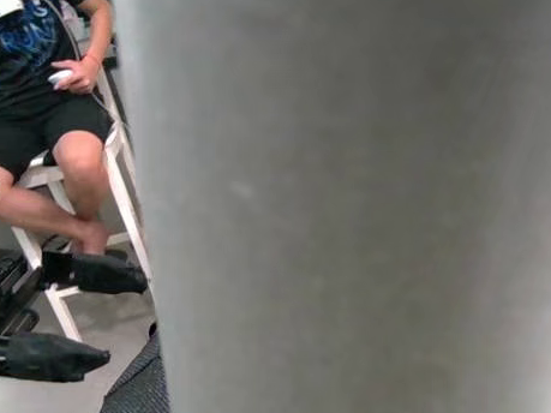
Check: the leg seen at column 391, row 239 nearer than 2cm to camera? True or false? False
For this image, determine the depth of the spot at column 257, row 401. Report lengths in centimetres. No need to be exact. Somewhere near 6cm.
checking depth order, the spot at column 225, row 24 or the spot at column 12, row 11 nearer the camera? The spot at column 225, row 24 is closer.
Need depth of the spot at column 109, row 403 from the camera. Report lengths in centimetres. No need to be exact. Around 7cm.
